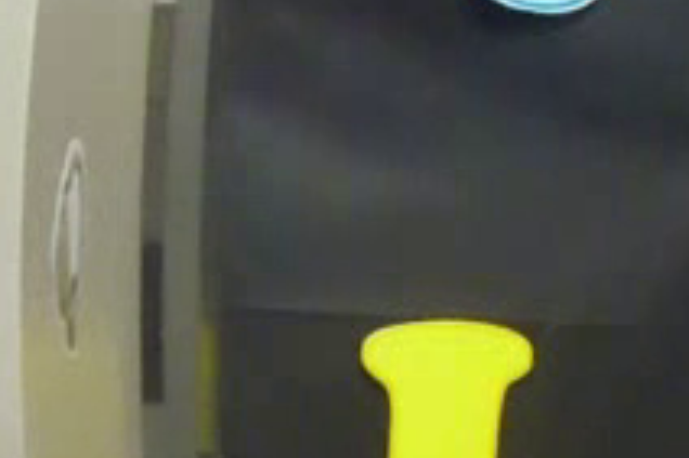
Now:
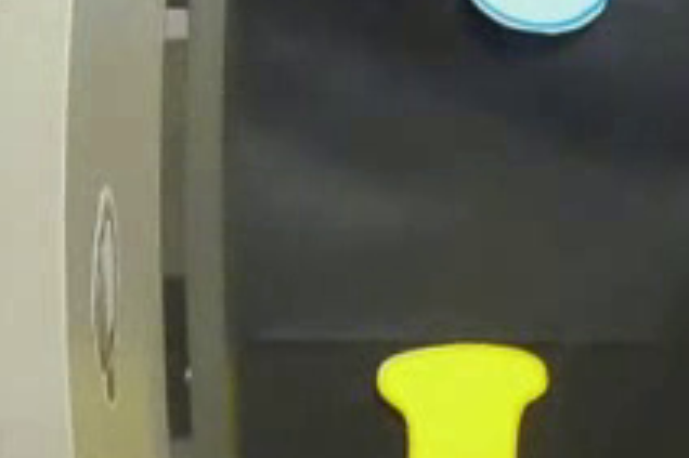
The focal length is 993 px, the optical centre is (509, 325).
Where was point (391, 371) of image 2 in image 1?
[375, 345]
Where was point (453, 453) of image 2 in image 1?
[435, 428]
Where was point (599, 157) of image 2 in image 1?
[593, 140]
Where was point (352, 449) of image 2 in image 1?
[333, 422]
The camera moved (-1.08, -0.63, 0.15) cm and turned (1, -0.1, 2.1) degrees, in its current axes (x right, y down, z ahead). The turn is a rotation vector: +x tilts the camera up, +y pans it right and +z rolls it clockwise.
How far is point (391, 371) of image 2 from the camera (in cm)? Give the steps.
Same point in image 1: (375, 345)
Lens distortion: too large to triangulate
Estimated depth ≈ 77.7 cm
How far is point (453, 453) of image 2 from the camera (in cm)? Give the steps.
Same point in image 1: (435, 428)
Lens distortion: too large to triangulate
Estimated depth ≈ 79.9 cm
